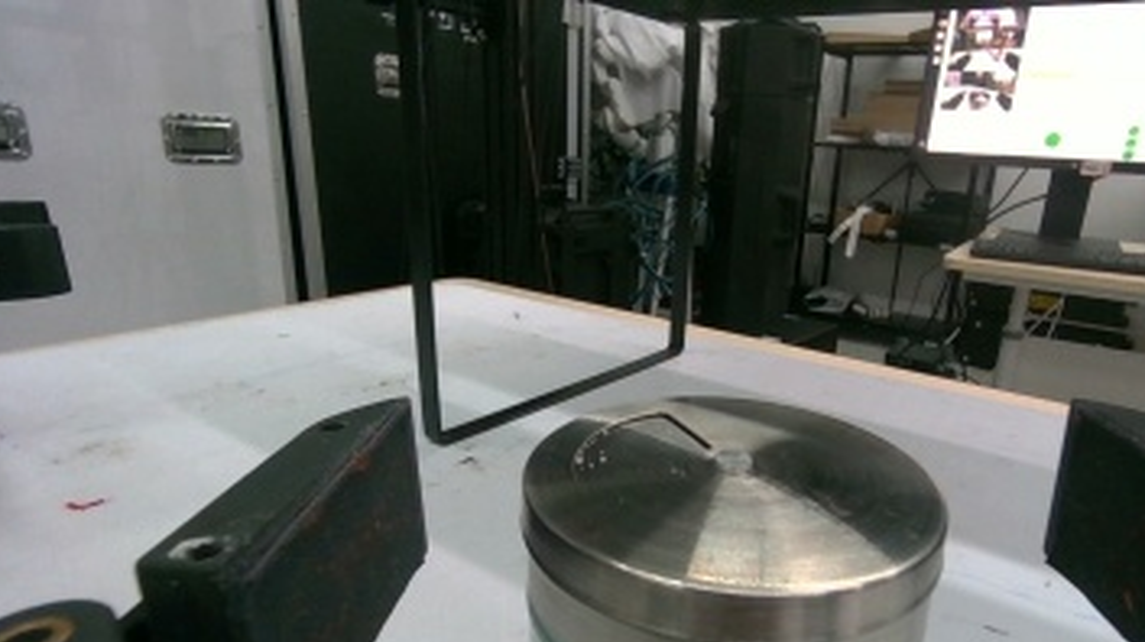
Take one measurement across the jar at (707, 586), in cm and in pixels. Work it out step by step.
True size ≈ 4.3 cm
Edges: (527, 586), (935, 586)
Size in pixels = 935 - 527 = 408 px
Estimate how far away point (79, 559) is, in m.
0.23
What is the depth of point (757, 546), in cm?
6.9
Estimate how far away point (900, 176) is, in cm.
309.9
